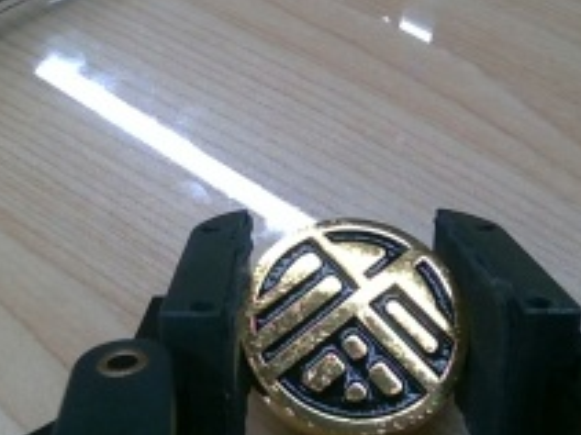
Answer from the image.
Input: Is the point at (45,304) less than 5.9 centimetres from the camera? Write 1 for yes and 0 for no.
Output: 0
Input: What is the direct line distance between the gold disc at (351,331) and the point at (34,417)?
Output: 6.6 centimetres
Input: The gold disc at (351,331) — depth?
Output: 7.8 centimetres
Input: When you look at this picture and think about how far things are from the camera, which would you say is nearer, the point at (188,306) or the point at (130,232)?
Output: the point at (188,306)
Input: At what distance from the camera does the point at (39,105) appear?
Output: 14.3 centimetres
Input: Estimate depth: the point at (538,45).
Output: 15.0 centimetres
Input: Of the two, the point at (34,417) and the point at (348,89), which is closest to the camera?
Output: the point at (34,417)
